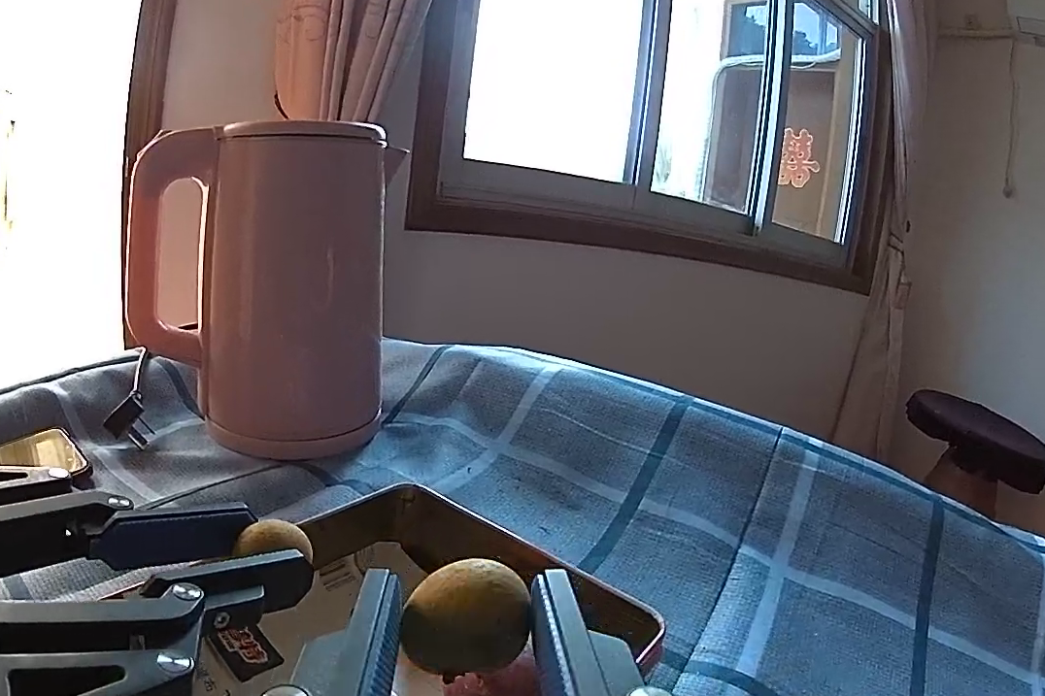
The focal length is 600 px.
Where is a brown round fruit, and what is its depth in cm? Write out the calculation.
Location: (466, 615)
Edges: (464, 559), (464, 673)
Apparent size = 673 - 559 = 114 px
Real size ~ 2.4 cm
Distance = focal length * real size / apparent size = 600 * 2.4 / 114 = 12.6 cm
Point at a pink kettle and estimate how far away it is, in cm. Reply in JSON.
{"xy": [284, 345], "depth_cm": 38.3}
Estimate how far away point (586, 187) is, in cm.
130.7
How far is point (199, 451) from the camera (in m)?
0.39
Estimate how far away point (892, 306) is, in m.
1.80
